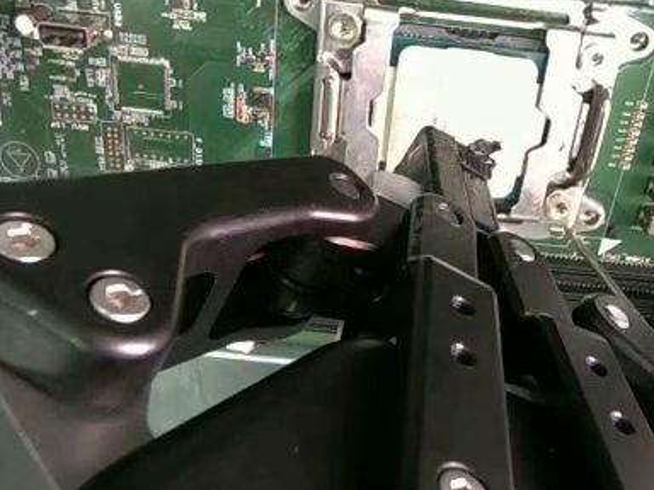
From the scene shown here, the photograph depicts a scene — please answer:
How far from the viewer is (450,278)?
97 mm

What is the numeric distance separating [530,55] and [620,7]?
0.027 metres

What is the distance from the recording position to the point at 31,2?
191 mm

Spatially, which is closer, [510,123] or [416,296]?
[416,296]

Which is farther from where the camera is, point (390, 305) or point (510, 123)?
point (510, 123)

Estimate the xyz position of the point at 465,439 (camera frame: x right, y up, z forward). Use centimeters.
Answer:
(1.5, -2.0, 7.1)

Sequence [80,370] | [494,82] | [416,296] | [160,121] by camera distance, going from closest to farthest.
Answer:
[80,370] → [416,296] → [494,82] → [160,121]

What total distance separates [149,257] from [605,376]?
0.062 m

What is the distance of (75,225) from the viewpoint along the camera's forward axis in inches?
3.17

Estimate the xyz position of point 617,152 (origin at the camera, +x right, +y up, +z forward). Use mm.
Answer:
(87, 28, 194)

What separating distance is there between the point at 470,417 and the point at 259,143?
0.145 metres

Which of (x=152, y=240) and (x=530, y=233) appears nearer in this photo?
(x=152, y=240)

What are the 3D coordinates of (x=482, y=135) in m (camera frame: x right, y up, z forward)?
(0.045, 0.031, 0.188)

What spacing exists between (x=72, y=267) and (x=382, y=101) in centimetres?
12.7

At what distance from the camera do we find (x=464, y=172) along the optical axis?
0.478 feet

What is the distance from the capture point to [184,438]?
70 mm

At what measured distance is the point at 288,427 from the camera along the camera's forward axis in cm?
7.4

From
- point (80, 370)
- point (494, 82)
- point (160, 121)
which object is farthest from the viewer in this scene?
point (160, 121)

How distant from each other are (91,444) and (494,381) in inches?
1.77

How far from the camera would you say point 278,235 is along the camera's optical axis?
10.0 centimetres

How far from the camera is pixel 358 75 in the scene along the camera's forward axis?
18.3 centimetres

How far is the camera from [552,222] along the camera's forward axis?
0.668ft

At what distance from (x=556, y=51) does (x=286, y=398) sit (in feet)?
0.444
